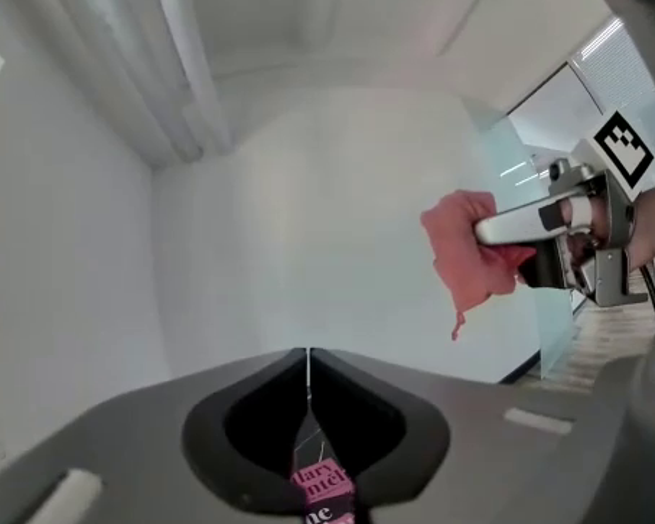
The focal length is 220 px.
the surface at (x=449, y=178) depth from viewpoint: 127cm
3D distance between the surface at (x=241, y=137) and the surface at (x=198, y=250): 75cm
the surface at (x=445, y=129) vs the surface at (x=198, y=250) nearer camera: the surface at (x=198, y=250)
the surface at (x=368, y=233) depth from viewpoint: 116cm
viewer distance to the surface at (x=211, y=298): 105cm
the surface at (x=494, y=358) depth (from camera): 113cm
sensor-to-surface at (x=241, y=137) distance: 116cm
